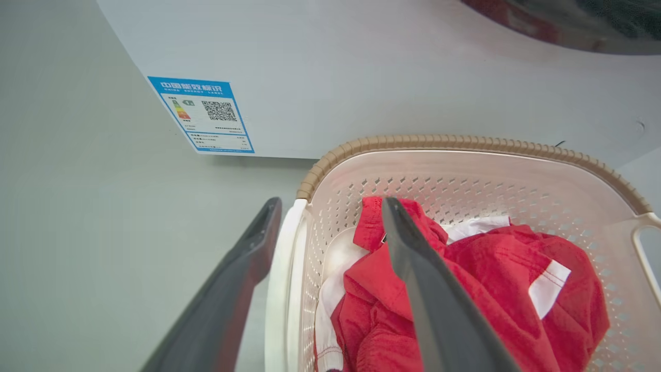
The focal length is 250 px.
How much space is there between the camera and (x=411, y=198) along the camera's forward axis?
0.24 m

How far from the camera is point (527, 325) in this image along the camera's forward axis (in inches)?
6.86

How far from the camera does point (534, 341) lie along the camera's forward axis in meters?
0.17

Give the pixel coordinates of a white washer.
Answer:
(361, 78)

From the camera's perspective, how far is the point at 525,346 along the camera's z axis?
16.9 centimetres

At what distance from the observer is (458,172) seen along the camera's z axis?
0.692ft

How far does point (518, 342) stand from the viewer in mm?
171
